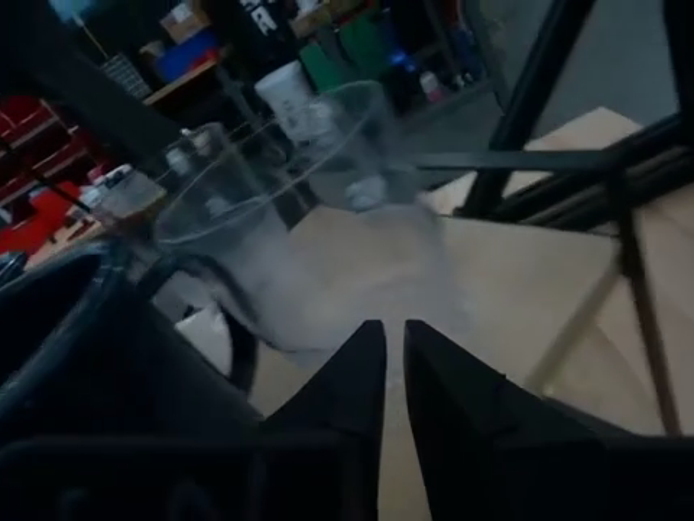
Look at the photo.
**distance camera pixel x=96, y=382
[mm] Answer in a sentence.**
Pixel x=96, y=382 has a depth from the camera of 86mm.

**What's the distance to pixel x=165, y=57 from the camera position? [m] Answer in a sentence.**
Pixel x=165, y=57 has a depth from the camera of 3.613m.

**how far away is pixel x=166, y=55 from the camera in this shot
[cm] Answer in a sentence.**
From the viewpoint of this photo, pixel x=166, y=55 is 360.7cm away.

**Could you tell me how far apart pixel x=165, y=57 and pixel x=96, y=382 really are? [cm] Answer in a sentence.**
Pixel x=165, y=57 and pixel x=96, y=382 are 409.0cm apart.

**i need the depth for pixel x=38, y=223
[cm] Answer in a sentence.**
Pixel x=38, y=223 sits 223.6cm from the camera.

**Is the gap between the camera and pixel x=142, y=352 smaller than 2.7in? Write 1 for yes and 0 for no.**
0

